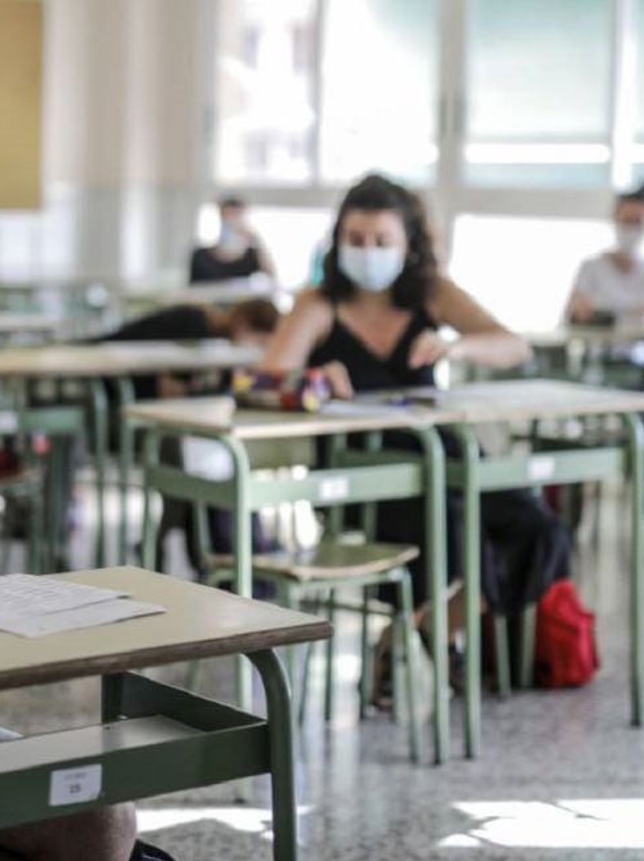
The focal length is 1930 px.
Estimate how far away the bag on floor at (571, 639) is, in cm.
516.8
